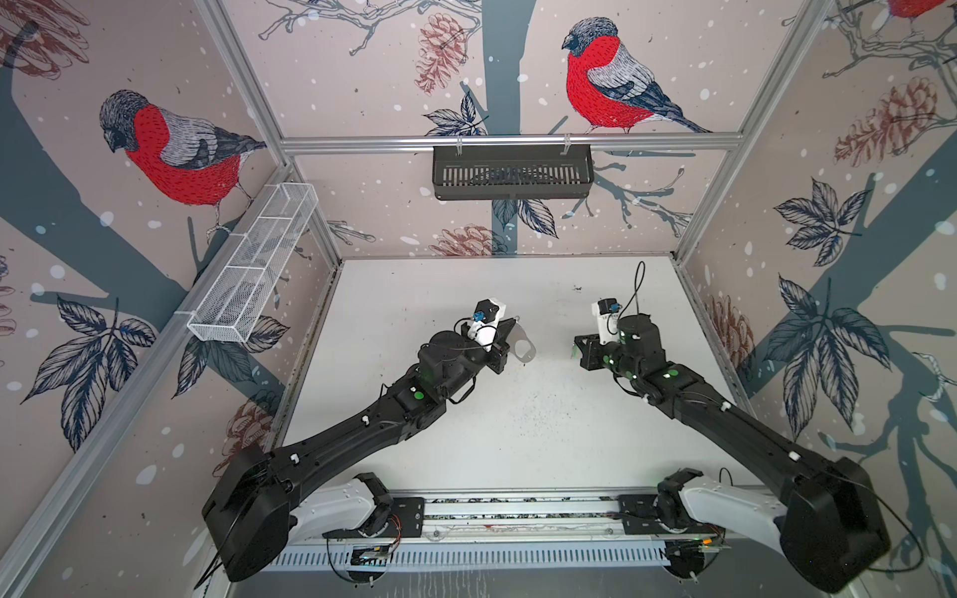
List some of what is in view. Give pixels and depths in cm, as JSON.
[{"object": "aluminium base rail", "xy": [472, 531], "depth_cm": 73.6}]
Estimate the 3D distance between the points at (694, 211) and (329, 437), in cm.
117.3
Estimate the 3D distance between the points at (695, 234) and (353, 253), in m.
1.168
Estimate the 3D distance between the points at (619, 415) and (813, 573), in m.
0.476
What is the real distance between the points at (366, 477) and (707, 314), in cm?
105.6
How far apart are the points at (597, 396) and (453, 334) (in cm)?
51.1
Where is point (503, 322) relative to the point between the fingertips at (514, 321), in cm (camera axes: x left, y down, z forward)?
2.3, 0.0, -2.8
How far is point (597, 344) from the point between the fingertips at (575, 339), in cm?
10.6
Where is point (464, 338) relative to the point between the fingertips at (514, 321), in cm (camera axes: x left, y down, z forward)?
9.8, 3.0, -3.3
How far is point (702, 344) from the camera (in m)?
1.028
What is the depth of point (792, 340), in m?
0.798
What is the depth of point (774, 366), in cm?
85.6
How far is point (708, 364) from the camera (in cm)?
99.2
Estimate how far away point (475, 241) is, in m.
1.261
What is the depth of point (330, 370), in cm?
98.7
